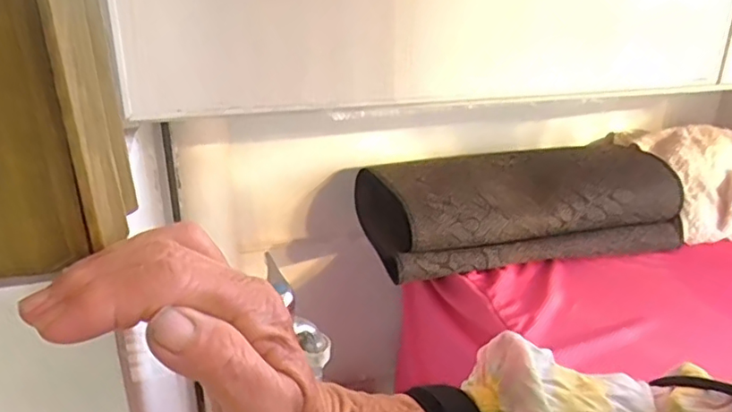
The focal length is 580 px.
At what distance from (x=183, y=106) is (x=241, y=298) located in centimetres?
22.0

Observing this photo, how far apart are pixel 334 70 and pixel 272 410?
266mm

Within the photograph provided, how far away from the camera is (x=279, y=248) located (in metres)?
0.920

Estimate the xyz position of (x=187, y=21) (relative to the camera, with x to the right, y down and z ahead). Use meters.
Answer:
(-0.115, -0.120, 0.378)

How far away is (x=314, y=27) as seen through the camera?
40.0 cm

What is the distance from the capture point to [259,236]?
90.5cm

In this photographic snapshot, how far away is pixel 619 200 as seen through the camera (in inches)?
30.61

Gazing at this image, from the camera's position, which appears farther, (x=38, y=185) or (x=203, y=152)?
(x=203, y=152)

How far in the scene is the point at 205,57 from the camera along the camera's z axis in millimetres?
388

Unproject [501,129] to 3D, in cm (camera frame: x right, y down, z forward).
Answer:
(25.1, -14.2, 108.0)

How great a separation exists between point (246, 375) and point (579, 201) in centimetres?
66.9

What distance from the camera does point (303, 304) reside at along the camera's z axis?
1040mm

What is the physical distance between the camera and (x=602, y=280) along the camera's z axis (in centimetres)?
72.9

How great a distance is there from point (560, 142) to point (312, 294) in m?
0.545

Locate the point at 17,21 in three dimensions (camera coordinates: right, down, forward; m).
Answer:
(-0.113, -0.060, 0.189)

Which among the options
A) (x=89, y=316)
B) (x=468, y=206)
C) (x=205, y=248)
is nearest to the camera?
(x=89, y=316)

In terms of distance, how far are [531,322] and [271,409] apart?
0.480 meters

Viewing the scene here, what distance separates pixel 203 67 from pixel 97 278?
23.1 centimetres

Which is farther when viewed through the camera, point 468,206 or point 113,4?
point 468,206

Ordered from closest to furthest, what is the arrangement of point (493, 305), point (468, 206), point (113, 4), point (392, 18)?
1. point (113, 4)
2. point (392, 18)
3. point (493, 305)
4. point (468, 206)

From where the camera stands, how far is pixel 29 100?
0.199 m

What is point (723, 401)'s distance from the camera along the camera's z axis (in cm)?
25.3

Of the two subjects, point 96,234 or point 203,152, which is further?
point 203,152
